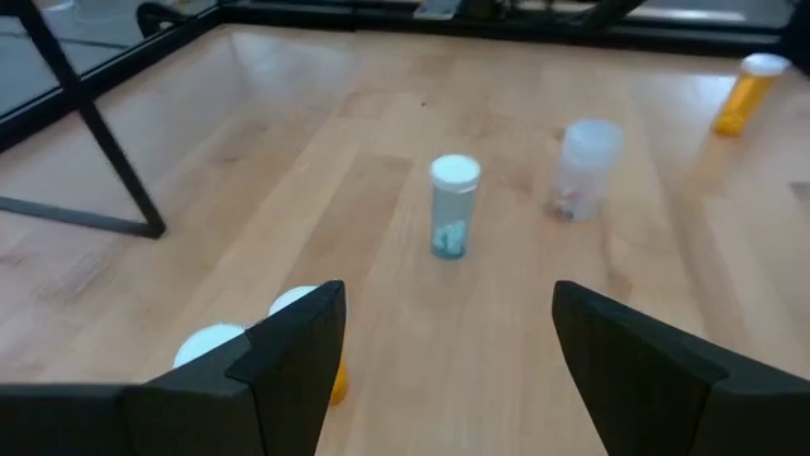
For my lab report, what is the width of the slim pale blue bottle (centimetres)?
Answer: 2.2
